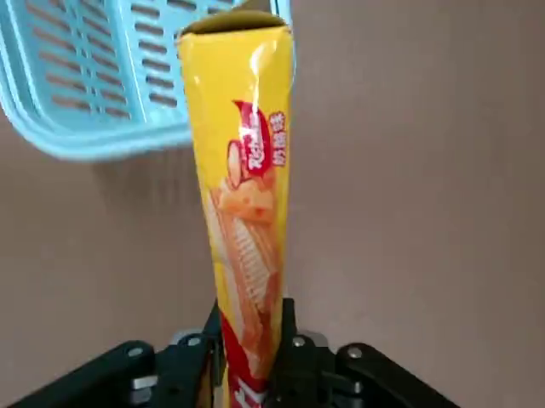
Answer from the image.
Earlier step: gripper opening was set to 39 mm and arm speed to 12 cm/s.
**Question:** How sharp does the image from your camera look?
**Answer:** Somewhat soft and blurry

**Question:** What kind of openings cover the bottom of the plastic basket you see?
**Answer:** Rows of elongated slots

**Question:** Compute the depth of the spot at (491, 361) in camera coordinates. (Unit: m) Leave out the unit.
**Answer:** 0.463

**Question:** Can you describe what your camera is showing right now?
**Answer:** A black gripper is at a tall yellow and red food box above a brown surface, with a light blue plastic basket at the top left.

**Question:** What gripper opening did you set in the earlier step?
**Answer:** The gripper opening was set to 39 mm.

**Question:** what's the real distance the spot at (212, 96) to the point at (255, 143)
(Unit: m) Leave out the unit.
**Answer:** 0.018

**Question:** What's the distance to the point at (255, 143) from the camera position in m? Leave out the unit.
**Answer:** 0.095

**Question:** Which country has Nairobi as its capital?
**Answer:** Kenya

